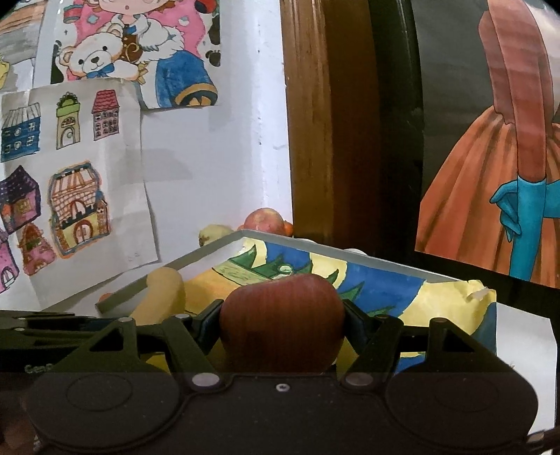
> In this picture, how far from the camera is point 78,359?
~5.1 cm
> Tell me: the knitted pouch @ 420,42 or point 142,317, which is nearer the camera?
not in this picture
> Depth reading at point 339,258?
~32.6 cm
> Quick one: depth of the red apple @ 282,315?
~10.2 cm
